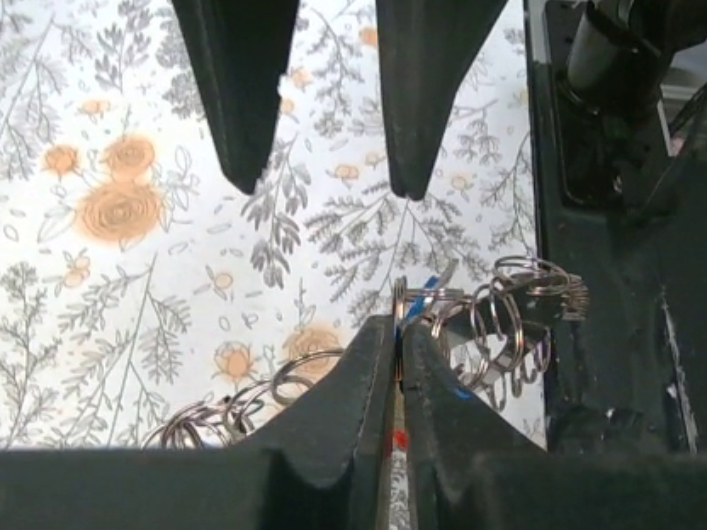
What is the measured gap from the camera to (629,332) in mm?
342

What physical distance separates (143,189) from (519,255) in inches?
8.52

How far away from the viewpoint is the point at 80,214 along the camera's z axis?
1.245ft

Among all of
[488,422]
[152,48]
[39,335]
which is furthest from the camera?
[152,48]

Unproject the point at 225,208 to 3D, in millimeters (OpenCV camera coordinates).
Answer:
(-72, -32, 383)

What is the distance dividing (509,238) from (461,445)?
0.306 m

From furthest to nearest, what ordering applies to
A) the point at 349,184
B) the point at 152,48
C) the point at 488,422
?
the point at 152,48, the point at 349,184, the point at 488,422

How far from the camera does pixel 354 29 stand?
0.474 metres

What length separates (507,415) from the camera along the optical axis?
31.4cm

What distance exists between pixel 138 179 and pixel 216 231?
0.062 meters

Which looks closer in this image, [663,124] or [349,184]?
[349,184]

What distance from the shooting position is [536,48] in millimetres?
470

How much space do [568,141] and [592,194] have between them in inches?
1.68

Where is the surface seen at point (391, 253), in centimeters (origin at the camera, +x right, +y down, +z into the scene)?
(2.2, -0.6, 36.6)

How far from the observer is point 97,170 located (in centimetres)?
39.7

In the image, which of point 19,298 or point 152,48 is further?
point 152,48

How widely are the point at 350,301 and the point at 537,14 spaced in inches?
11.40

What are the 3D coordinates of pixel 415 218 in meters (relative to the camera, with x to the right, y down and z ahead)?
(0.036, -0.027, 0.380)

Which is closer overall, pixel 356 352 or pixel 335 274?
pixel 356 352

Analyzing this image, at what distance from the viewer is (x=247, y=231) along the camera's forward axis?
0.374 meters

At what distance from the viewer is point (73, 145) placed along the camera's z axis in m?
0.408

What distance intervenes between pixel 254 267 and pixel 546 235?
165 mm

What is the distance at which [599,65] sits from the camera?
396 millimetres
